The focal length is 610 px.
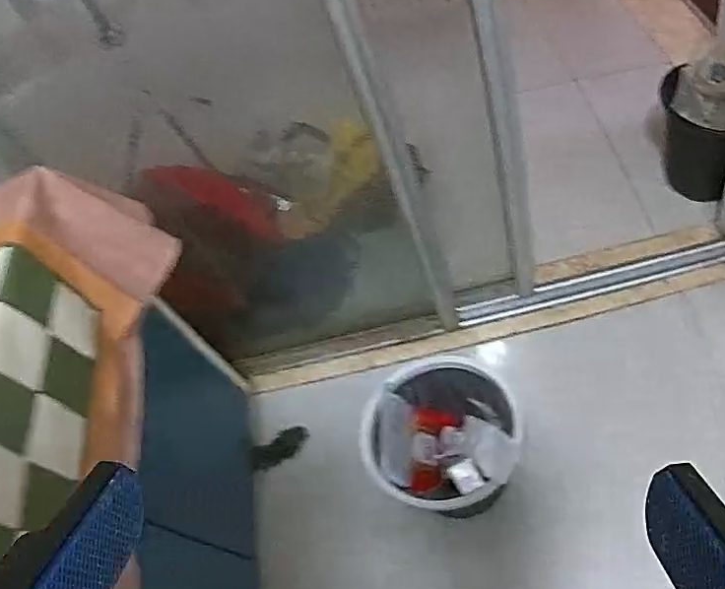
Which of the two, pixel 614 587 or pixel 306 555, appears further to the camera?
pixel 306 555

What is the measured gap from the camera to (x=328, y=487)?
1174mm

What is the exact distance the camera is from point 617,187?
1395mm

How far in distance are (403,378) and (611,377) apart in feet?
1.526

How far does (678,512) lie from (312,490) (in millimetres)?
1149

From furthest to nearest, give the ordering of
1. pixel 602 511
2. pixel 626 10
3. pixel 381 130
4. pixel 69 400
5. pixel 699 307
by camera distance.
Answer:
pixel 626 10 > pixel 699 307 > pixel 602 511 > pixel 381 130 > pixel 69 400

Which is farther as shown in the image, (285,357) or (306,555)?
(285,357)

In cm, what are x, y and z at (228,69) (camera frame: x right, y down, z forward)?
(-18.0, -29.6, 74.9)

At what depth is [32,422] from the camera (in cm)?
56.9

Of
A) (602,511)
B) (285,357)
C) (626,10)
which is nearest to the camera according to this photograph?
(602,511)

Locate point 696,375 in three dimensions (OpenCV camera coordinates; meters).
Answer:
(0.676, 0.166, 1.089)

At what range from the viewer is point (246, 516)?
42.39 inches

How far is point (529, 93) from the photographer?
165.9 cm

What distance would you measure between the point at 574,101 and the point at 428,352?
2.856ft

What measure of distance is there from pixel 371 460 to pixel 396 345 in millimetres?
424

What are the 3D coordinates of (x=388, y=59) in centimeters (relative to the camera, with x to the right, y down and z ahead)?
(3.3, -31.9, 78.0)

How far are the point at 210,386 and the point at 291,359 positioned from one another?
0.291 metres

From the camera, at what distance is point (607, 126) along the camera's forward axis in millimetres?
1514

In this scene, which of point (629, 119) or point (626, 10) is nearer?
point (629, 119)

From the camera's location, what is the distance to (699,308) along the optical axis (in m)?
1.166

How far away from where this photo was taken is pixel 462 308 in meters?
1.311

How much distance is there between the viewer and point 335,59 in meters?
0.751

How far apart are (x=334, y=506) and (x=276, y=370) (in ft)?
1.155
